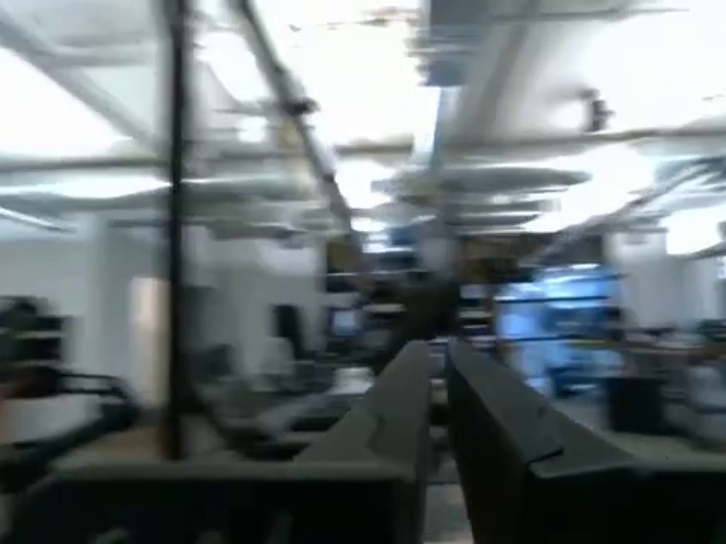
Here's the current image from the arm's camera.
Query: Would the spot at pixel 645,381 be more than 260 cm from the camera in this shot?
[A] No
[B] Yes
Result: [B]
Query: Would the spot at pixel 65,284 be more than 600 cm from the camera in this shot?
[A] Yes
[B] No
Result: [B]
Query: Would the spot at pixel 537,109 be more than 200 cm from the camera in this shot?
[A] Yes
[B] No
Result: [A]
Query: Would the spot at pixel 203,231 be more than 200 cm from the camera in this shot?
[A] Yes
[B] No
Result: [A]
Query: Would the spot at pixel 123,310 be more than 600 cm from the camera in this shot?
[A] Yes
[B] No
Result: [B]
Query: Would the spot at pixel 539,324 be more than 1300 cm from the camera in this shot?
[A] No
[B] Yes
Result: [A]
